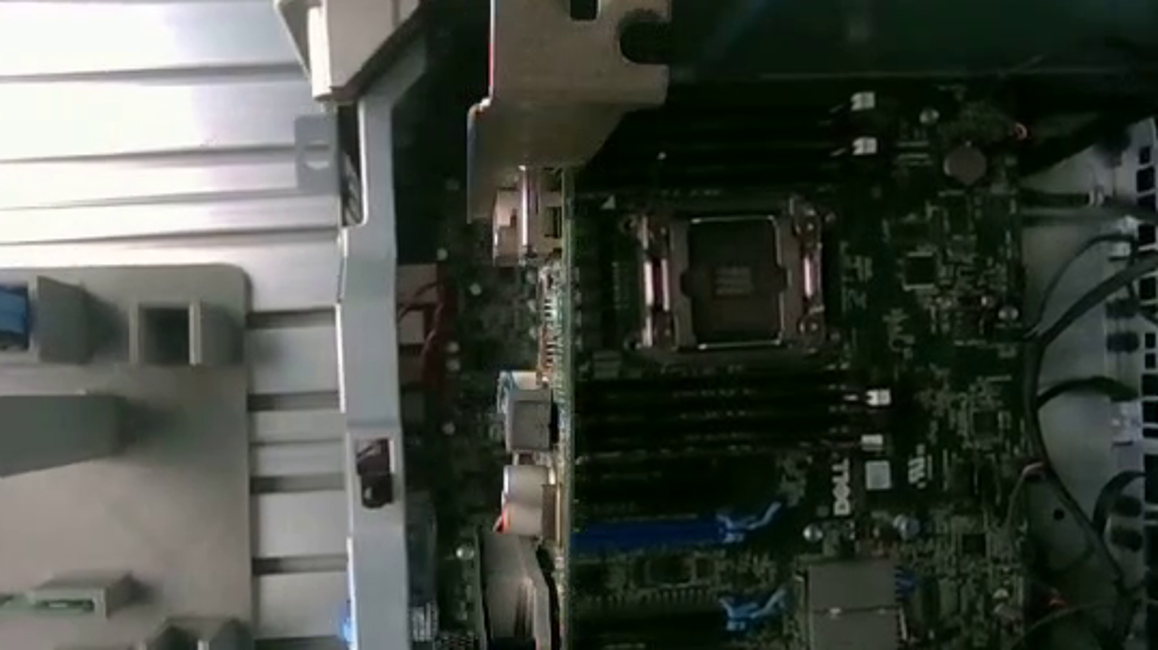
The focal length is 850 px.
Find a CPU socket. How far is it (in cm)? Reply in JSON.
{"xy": [730, 276], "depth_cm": 39.4}
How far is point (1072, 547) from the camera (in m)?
0.41
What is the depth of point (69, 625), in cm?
40.4
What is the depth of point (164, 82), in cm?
40.7
